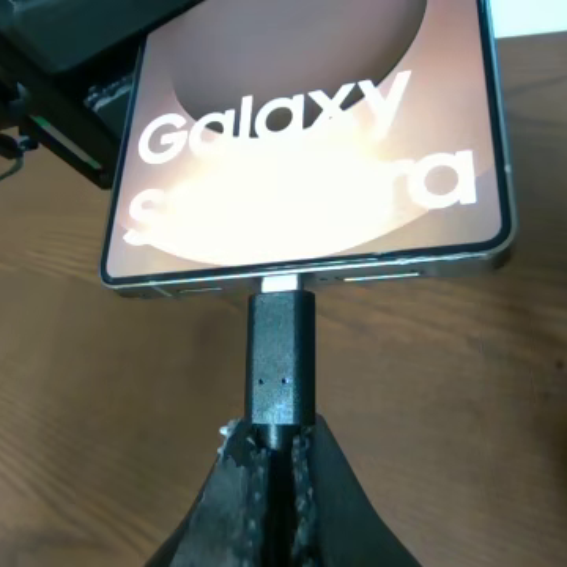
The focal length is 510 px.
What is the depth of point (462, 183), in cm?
8.1
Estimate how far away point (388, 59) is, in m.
0.095
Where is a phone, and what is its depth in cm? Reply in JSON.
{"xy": [317, 167], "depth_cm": 9.3}
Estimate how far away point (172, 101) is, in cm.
11.2
